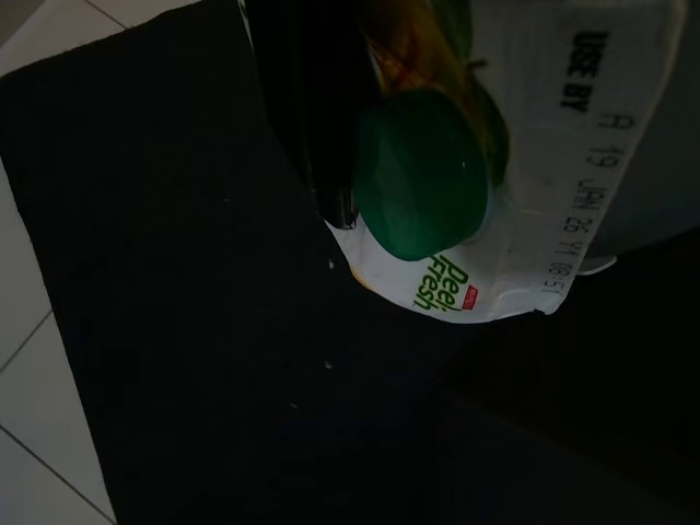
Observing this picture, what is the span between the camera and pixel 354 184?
8.5 centimetres

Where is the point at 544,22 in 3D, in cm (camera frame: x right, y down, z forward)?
(3.2, -3.9, 7.2)

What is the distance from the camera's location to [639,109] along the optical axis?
0.245ft

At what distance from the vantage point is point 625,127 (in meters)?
0.078

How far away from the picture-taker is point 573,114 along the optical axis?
80 mm

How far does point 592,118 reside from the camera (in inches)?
3.13

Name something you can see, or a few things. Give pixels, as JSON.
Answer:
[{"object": "dark mat", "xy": [164, 328]}, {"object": "juice carton", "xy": [514, 153]}]

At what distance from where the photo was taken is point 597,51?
73 mm

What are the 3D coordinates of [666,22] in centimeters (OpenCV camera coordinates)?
(4.6, -3.4, 6.4)

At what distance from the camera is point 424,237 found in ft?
0.262

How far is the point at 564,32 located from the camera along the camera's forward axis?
73mm
